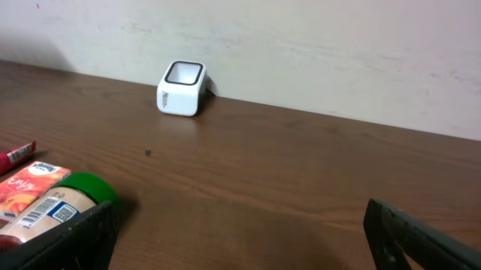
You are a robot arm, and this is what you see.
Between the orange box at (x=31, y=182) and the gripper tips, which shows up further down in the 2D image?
The gripper tips.

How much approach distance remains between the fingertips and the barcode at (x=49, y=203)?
Approx. 3.8 inches.

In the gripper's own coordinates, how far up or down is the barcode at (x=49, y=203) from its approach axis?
Down by 2.9 inches.

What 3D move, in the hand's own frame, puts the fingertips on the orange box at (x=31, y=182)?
Left by 9.6 inches, then down by 3.9 inches, then forward by 6.3 inches.

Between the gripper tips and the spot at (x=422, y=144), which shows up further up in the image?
The spot at (x=422, y=144).

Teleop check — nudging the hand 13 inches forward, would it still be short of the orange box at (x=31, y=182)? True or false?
False.

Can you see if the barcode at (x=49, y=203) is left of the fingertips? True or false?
True.

